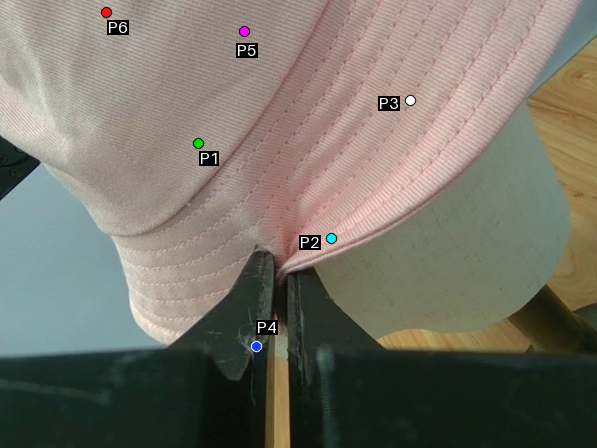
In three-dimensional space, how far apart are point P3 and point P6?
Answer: about 76 millimeters
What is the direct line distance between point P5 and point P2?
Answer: about 55 millimeters
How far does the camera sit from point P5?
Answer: about 119 millimeters
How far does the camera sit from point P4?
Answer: about 84 millimeters
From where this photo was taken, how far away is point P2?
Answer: about 128 millimeters
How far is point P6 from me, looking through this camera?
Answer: about 120 millimeters
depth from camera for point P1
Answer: about 134 millimeters
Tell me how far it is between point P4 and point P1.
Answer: about 69 millimeters
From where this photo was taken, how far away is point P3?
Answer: about 118 millimeters
